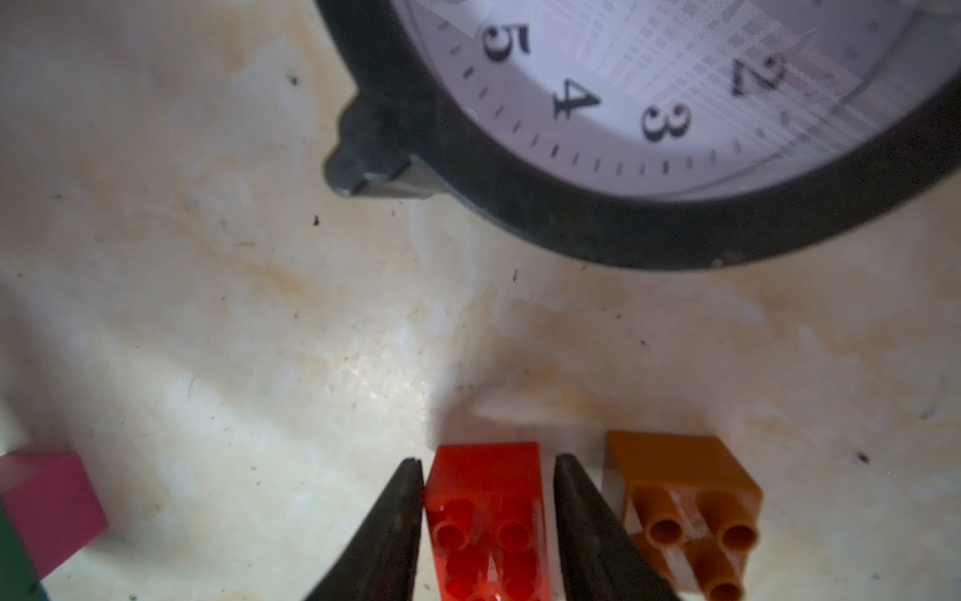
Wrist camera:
My fingers vs the orange brick at pixel column 681, row 484: how far apart, left to right, in m? -> From here, 0.048 metres right.
How far is the red brick at pixel column 489, row 520 from the end of the gripper fingers, in m? -> My estimate: 0.009 metres.
Let me know the depth of the orange brick at pixel column 681, row 484. Report lengths in m. -> Its depth is about 0.082 metres.
